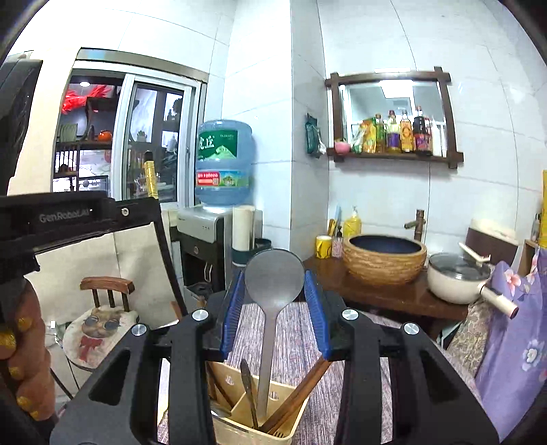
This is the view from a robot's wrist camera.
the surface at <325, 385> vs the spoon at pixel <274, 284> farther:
surface at <325, 385>
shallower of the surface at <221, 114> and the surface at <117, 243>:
surface at <117, 243>
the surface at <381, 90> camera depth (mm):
893
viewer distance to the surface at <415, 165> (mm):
868
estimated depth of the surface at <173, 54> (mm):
760
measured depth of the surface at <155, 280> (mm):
892
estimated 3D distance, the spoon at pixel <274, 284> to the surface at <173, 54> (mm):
1251
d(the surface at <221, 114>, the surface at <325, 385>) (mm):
1303
